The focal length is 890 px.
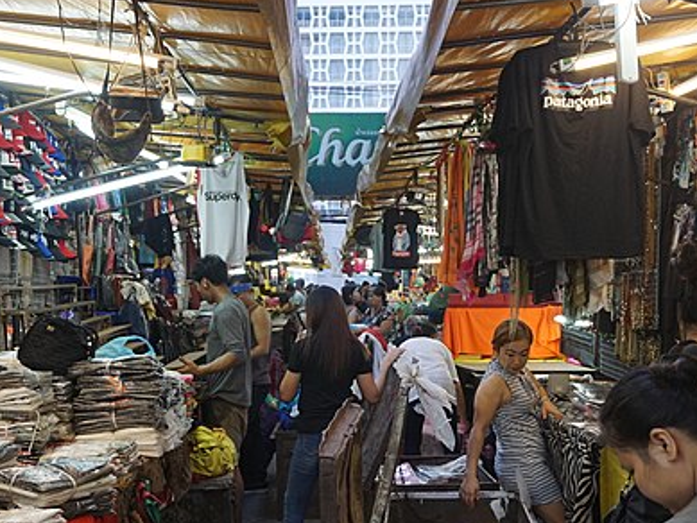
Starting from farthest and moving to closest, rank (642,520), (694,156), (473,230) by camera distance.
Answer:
(473,230) > (694,156) > (642,520)

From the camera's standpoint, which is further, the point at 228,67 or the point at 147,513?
the point at 228,67

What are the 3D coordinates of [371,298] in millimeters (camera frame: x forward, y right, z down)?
(16876, 448, 701)

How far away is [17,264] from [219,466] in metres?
3.41

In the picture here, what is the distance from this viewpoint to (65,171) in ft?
30.9

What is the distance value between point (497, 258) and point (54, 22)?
3.34 meters

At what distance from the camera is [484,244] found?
22.1ft

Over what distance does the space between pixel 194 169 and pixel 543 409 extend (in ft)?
16.1

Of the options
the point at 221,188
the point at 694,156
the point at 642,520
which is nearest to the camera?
the point at 642,520

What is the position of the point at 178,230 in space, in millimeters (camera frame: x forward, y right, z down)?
(13119, -2478, -454)

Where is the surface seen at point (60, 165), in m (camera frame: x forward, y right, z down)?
(9.10, -2.89, -0.96)

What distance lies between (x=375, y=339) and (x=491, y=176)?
291 cm

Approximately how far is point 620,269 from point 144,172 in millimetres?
4907

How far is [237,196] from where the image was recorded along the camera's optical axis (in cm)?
871

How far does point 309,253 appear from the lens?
27.2 m

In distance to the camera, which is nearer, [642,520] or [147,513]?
[642,520]

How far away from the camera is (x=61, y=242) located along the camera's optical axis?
9340mm

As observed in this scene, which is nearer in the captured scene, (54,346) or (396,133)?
(54,346)

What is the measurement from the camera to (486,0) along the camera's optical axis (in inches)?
176

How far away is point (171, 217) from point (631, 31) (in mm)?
9189

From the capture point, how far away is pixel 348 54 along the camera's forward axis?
77732mm

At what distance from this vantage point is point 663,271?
6.24m

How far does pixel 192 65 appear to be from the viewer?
6.19 m
